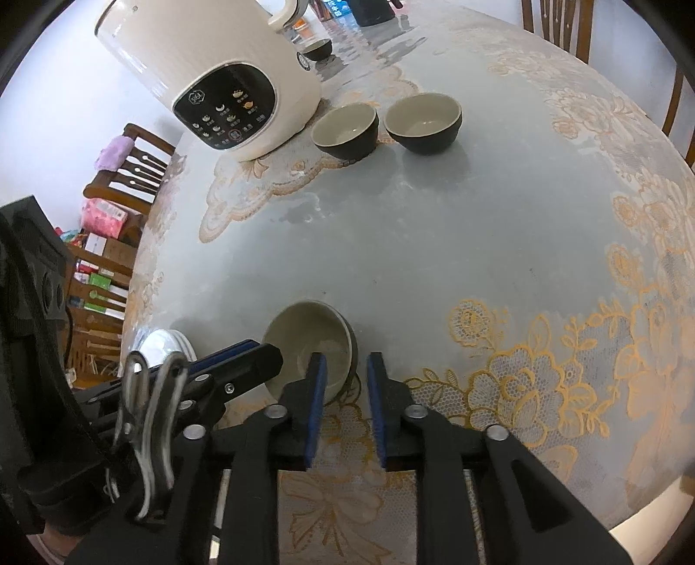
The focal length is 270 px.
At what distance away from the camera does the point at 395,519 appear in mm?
115

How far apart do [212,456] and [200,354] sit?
19.6 cm

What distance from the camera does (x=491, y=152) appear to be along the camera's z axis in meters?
0.161

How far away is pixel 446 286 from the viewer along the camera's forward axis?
150 millimetres

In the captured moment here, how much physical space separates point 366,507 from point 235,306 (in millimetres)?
188

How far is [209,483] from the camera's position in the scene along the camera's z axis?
0.172 ft

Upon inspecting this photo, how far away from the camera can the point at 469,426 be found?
0.392 ft

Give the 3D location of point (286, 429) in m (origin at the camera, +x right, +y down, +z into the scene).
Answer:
(-0.019, 0.041, 0.072)

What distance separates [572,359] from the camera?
0.104m

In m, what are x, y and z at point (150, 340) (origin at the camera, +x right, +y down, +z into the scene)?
(-0.215, 0.052, 0.231)

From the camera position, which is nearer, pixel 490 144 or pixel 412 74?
pixel 490 144

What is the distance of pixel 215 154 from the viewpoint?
370 mm

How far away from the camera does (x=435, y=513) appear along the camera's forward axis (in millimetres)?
41

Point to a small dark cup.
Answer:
[317,48]

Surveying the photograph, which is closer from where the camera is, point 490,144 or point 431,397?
point 431,397

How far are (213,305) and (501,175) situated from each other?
268 millimetres

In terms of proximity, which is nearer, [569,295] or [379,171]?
[569,295]

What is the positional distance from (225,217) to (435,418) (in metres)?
0.290
